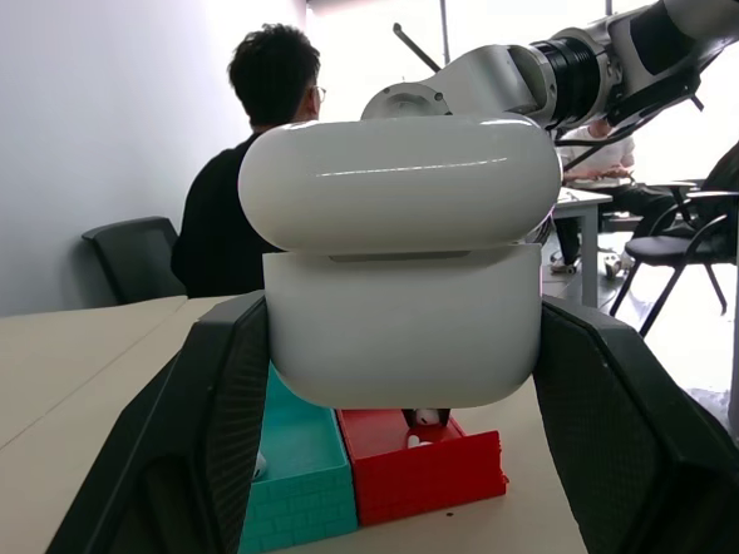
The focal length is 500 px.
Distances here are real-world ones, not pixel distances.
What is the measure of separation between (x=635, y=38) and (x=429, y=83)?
13.3cm

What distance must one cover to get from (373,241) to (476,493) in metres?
0.207

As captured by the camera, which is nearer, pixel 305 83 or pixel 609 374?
pixel 609 374

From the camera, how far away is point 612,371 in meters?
0.067

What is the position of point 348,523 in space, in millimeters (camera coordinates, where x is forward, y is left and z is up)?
(233, 10, -117)

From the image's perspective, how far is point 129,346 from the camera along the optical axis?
566 mm

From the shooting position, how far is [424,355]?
84mm

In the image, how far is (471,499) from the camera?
0.244 metres

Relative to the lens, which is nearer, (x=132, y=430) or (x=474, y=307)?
(x=132, y=430)

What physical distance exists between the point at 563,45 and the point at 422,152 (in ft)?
0.993

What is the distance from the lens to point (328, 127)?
0.082 metres

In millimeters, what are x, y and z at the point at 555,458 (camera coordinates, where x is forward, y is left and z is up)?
(89, -34, -33)

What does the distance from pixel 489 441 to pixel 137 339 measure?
487 millimetres

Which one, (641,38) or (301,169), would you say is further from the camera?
(641,38)

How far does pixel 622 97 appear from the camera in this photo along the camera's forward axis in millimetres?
328

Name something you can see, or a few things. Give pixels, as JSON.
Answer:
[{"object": "person", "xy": [216, 226]}]

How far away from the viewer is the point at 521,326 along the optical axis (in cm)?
8.5

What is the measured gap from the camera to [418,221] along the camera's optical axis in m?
0.077
